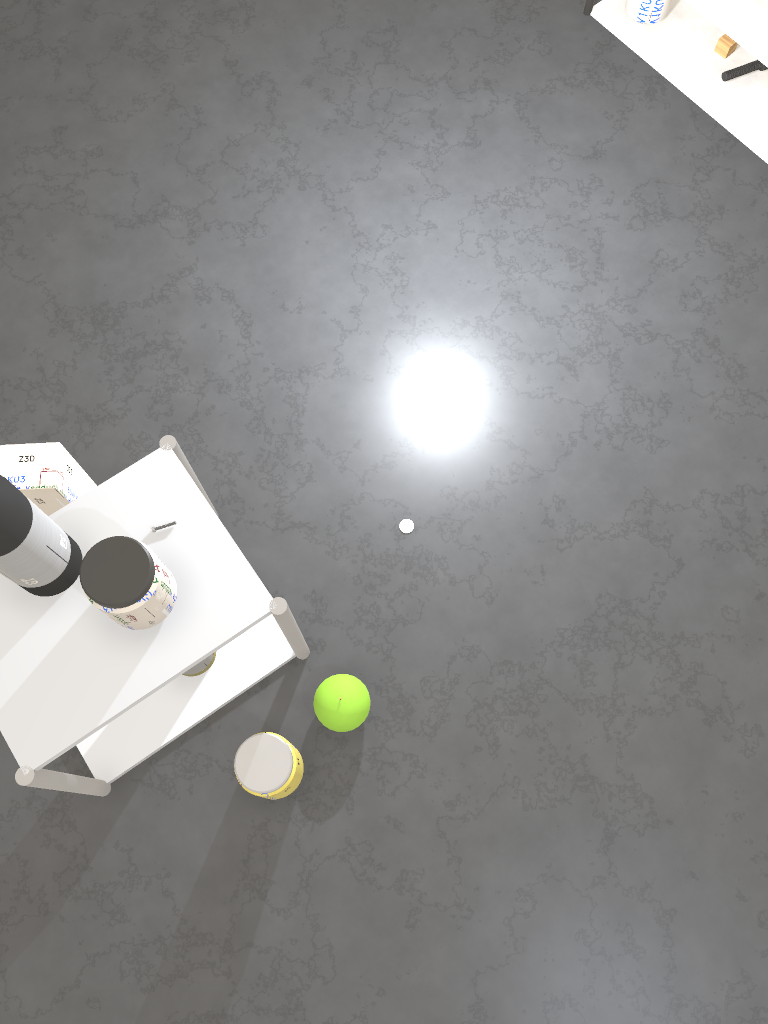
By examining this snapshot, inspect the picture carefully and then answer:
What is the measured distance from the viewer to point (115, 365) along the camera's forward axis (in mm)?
1430

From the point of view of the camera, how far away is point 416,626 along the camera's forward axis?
1.284m

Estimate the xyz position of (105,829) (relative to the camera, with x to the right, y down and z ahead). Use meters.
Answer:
(-0.365, 0.416, 1.200)

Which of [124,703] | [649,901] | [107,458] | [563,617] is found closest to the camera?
[124,703]

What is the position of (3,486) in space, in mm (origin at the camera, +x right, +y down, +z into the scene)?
(-356, -24, 857)

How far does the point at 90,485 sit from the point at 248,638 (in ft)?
1.074

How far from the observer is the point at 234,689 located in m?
1.245

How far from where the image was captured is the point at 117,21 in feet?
5.469

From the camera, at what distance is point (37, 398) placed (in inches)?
55.64

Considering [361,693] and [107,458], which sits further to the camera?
[107,458]

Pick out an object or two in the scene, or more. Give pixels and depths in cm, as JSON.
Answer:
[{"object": "jar", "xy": [268, 766], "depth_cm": 111.1}]

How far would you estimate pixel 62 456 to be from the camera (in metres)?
1.221

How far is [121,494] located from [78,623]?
15.6 centimetres

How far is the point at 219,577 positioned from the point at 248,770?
0.253 m

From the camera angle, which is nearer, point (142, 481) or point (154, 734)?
point (142, 481)

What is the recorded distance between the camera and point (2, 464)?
1202mm

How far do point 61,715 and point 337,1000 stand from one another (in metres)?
0.502

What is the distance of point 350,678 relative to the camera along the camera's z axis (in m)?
1.205
